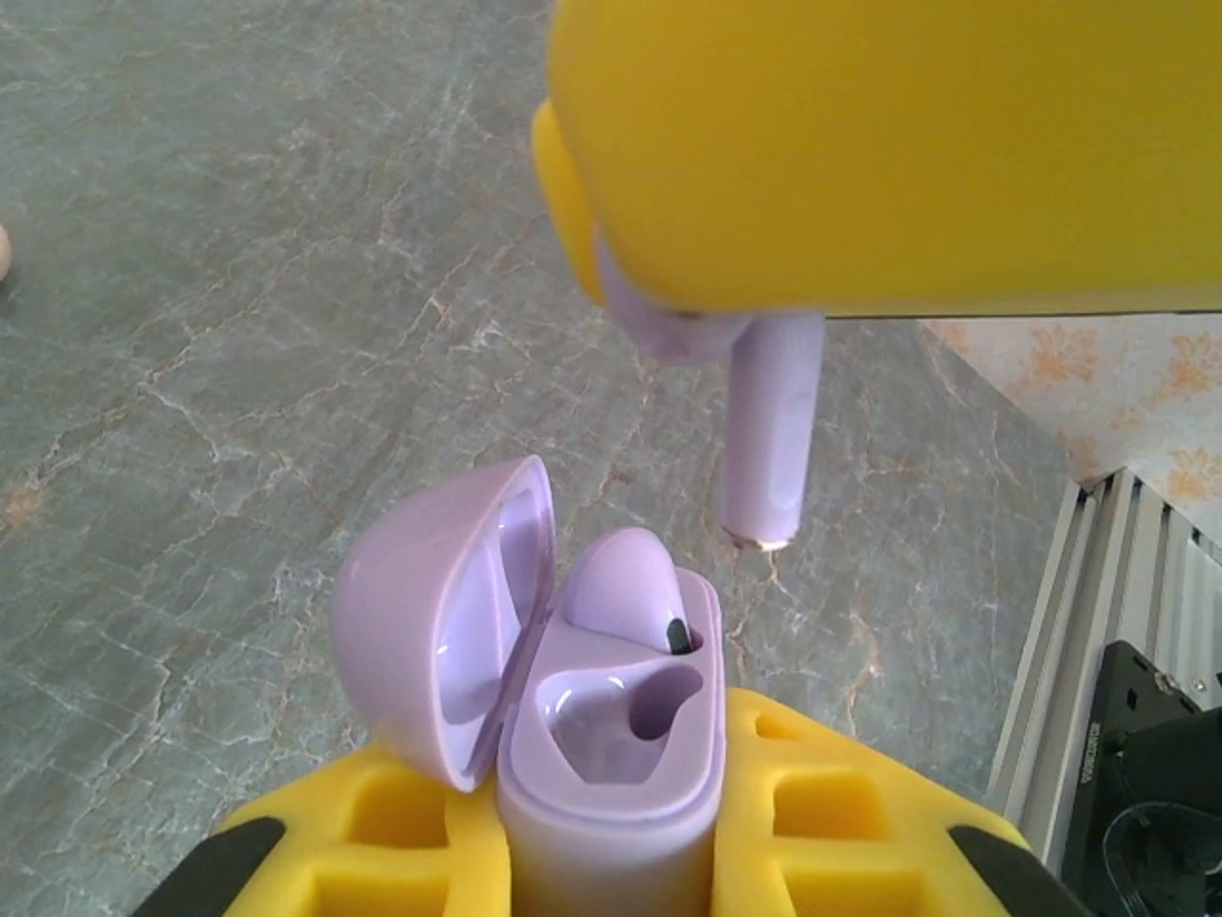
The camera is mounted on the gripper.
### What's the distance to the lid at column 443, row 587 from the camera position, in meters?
Close to 0.063 meters.

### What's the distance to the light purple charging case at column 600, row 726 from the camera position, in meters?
Close to 0.073 meters.

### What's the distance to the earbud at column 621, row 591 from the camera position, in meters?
Close to 0.080 meters.

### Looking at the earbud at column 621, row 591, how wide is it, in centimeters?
Approximately 1.2 centimeters.

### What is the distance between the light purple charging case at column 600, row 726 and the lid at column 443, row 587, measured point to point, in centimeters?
Looks like 2.2 centimeters.

